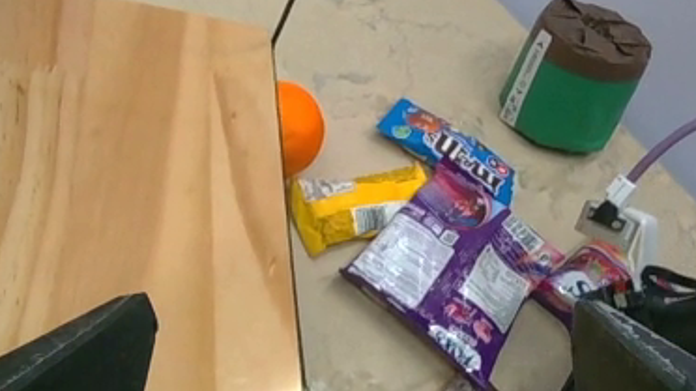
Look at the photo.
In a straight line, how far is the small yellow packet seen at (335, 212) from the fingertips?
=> 0.411 meters
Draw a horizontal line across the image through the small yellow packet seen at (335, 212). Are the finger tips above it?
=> no
